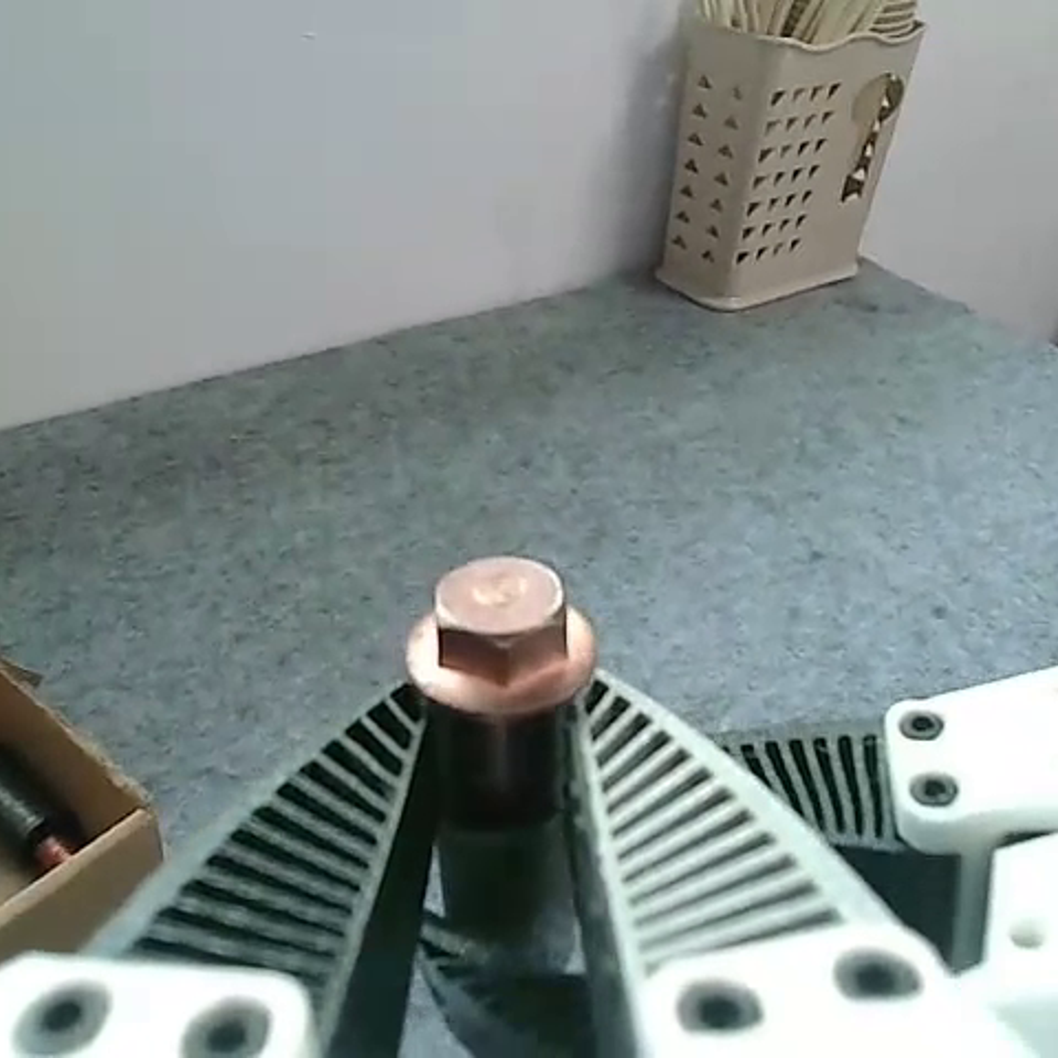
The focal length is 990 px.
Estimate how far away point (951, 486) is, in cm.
49.9
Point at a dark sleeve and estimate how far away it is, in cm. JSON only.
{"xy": [497, 803], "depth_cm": 11.5}
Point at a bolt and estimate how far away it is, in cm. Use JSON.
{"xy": [501, 627], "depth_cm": 10.4}
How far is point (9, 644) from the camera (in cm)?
35.0
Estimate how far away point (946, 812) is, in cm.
12.0
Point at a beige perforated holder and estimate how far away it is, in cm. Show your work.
Location: (787, 144)
Opposite edges: (769, 298), (805, 45)
Size in pixels = √((805 − 769)² + (298 − 45)²) = 256 px
True size ≈ 15.6 cm
Distance = focal length × true size / size in pixels = 990 × 15.6 / 256 = 60.3 cm
